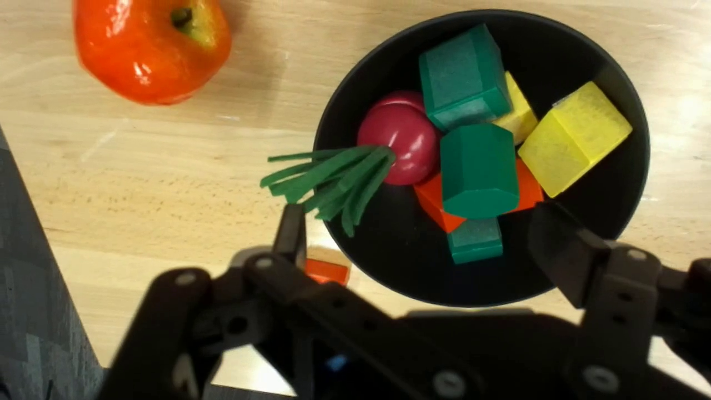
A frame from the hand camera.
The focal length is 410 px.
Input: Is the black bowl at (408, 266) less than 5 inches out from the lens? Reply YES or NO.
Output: NO
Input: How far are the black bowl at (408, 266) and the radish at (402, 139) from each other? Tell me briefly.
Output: Best guess: 3.5 inches.
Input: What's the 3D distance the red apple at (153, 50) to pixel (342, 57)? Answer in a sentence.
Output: That's roughly 4.2 inches.
